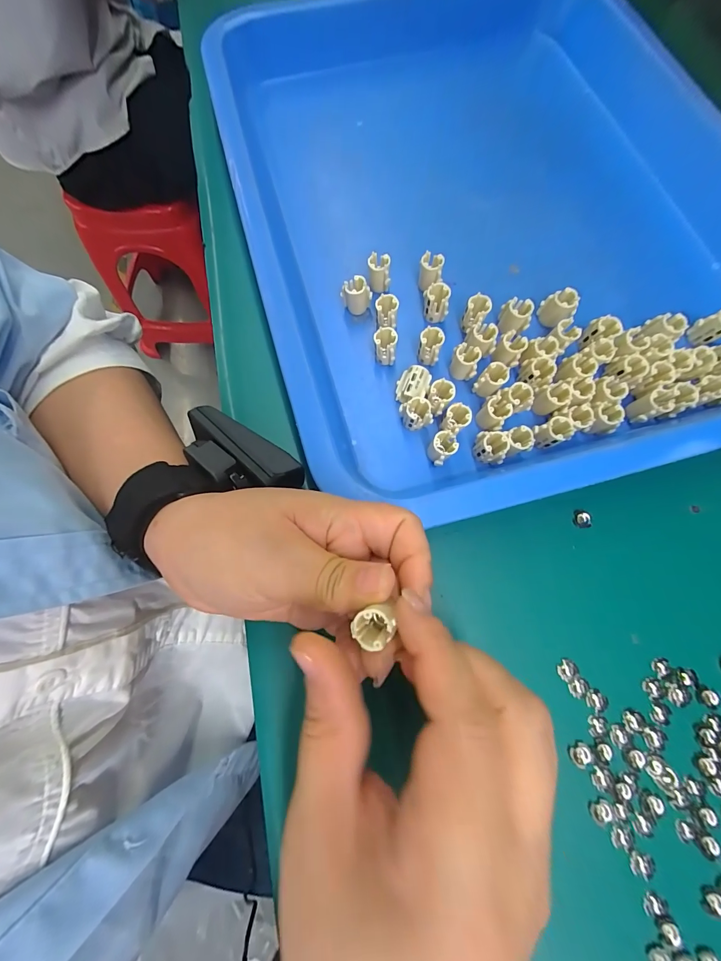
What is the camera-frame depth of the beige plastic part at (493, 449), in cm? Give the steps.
Opposite edges: (472, 447), (509, 447)
Real size parallel to the image plane ≈ 2.2 cm
Size in the image = 509 - 472 = 37 px
Focal length ≈ 360 px
Distance = focal length × real size / size in the image = 360 × 2.2 / 37 = 21.4 cm
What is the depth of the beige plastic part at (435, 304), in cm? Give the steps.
Opposite edges: (437, 281), (437, 324)
Real size parallel to the image plane ≈ 2.7 cm
Size in the image = 324 - 281 = 43 px
Distance = focal length × real size / size in the image = 360 × 2.7 / 43 = 22.6 cm
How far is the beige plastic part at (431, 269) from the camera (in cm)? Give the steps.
Opposite edges: (429, 251), (421, 291)
Real size parallel to the image plane ≈ 2.7 cm
Size in the image = √((429 - 421)² + (291 - 251)²) = 41 px
Distance = focal length × real size / size in the image = 360 × 2.7 / 41 = 23.7 cm
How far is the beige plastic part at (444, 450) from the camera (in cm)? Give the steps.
Opposite edges: (429, 459), (456, 433)
Real size parallel to the image plane ≈ 2.2 cm
Size in the image = √((456 - 429)² + (459 - 433)²) = 37 px
Distance = focal length × real size / size in the image = 360 × 2.2 / 37 = 21.4 cm
